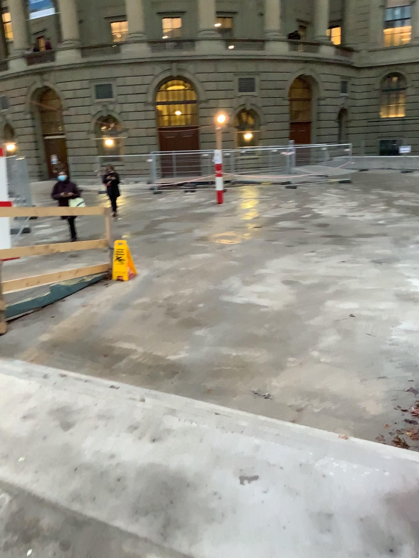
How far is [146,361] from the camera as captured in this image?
472 cm

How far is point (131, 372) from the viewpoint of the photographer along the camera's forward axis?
4496 mm

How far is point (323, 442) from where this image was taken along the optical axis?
2.25 metres

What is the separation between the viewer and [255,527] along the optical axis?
5.38 feet

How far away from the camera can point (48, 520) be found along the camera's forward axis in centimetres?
172

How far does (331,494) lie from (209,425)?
719 mm

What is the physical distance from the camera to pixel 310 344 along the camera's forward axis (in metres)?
4.91

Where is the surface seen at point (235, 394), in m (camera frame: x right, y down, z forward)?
(0.24, 1.07, 4.06)

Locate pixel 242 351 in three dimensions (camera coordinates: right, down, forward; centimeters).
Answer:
(35, 82, 485)

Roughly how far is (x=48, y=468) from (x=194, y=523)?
72 centimetres

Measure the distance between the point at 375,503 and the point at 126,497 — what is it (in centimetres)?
95

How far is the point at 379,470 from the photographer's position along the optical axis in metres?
1.89

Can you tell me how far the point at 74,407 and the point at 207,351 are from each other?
252 centimetres

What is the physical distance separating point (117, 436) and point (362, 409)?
2.28 m

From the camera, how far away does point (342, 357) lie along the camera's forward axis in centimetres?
459

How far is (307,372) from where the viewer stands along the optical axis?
435cm

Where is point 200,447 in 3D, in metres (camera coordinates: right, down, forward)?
(-0.04, 0.78, 2.08)
